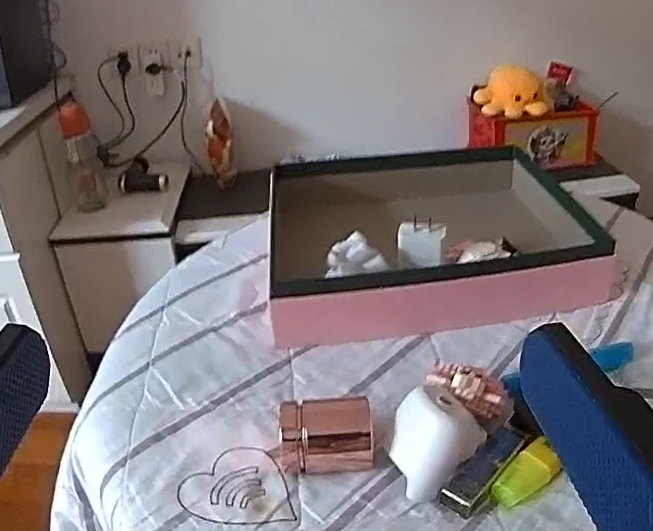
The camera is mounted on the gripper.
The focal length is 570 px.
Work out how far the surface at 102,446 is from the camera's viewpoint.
348 mm.
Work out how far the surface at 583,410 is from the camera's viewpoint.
90 mm.
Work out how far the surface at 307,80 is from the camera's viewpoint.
1455 mm.
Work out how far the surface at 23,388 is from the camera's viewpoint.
95 mm.
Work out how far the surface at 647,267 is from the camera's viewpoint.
474 mm.
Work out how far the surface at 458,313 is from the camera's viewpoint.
431 mm.
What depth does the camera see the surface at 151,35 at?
1350 mm.
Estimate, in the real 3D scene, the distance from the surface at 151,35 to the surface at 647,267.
1306 mm.
